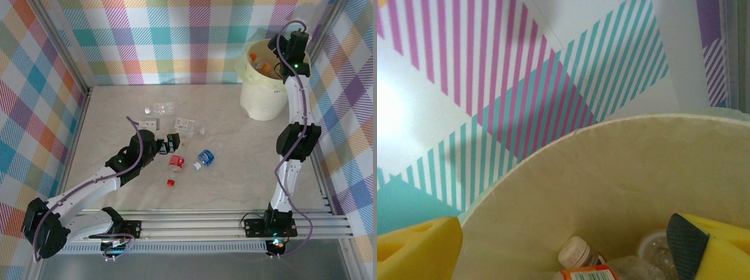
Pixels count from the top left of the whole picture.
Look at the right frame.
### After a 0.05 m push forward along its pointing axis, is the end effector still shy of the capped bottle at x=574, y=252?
Yes.

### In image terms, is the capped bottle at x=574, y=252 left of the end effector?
No.

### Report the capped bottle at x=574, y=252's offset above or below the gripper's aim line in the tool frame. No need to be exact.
Down by 0.13 m.

